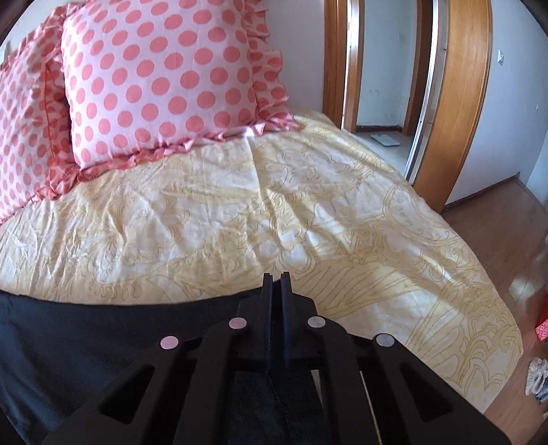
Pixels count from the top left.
Input: What's the camera depth reading for the open doorway?
Output: Maybe 172.1 centimeters.
Input: What's the range from the camera to the spot at pixel (449, 204)?
Output: 119.4 centimeters.
Input: distance the spot at pixel (303, 158) and the spot at pixel (149, 295)
Output: About 22.5 centimeters.
